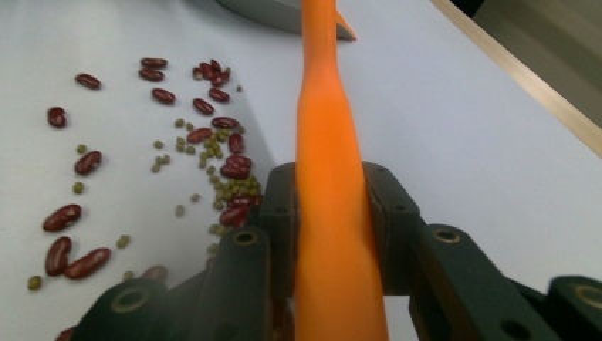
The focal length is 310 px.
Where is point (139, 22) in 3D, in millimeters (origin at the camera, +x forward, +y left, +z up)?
(242, 127, 117)

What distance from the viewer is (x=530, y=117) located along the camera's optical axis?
0.908 ft

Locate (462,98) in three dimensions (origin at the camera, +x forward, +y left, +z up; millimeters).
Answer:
(273, -144, 63)

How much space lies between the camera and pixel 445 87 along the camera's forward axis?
279mm

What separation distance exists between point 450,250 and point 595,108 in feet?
4.64

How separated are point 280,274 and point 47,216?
0.12 meters

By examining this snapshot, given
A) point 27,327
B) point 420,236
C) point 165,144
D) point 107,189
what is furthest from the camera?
point 165,144

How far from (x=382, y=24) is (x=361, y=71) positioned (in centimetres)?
10.6

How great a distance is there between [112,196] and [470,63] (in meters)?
0.34

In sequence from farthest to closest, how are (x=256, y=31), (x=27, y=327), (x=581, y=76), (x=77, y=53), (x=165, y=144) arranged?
(x=581, y=76) → (x=256, y=31) → (x=77, y=53) → (x=165, y=144) → (x=27, y=327)

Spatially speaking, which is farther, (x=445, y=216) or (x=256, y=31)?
(x=256, y=31)

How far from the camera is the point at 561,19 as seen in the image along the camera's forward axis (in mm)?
1104

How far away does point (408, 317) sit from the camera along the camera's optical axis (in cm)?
14.1

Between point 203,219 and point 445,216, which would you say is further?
point 445,216

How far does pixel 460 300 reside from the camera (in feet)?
0.17

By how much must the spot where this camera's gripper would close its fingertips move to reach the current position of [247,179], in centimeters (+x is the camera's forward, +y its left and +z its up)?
(5.7, 3.8, 0.1)

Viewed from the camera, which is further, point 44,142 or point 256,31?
point 256,31

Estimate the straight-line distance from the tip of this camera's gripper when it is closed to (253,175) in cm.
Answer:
7.0

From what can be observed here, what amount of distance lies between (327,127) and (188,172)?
0.10 metres

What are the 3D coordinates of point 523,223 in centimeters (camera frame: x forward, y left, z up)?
(19.5, -14.2, -3.4)

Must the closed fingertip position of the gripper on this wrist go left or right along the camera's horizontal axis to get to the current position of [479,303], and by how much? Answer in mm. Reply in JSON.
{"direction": "right", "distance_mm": 20}

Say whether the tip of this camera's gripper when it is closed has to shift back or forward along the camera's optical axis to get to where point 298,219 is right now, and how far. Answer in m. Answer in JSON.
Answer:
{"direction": "back", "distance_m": 0.030}

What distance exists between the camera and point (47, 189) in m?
0.14

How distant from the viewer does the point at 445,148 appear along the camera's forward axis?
22.5 centimetres

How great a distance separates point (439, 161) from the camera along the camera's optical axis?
0.21 meters

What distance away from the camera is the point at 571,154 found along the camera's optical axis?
0.26 m

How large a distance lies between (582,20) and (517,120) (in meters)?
1.20
